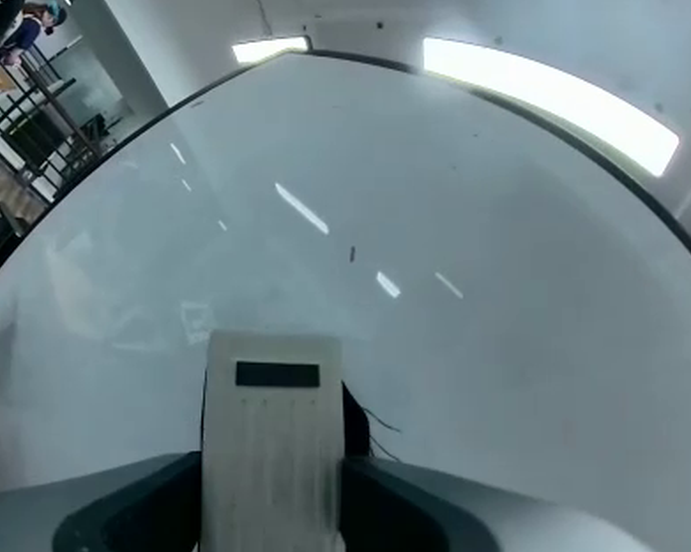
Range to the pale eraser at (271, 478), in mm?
72mm
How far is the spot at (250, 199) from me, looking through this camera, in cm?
20.7cm
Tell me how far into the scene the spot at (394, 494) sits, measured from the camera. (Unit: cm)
5.9cm
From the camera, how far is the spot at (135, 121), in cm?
343.5cm
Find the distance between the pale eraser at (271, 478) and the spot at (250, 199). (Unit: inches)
7.7in
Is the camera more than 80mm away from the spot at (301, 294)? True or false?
True
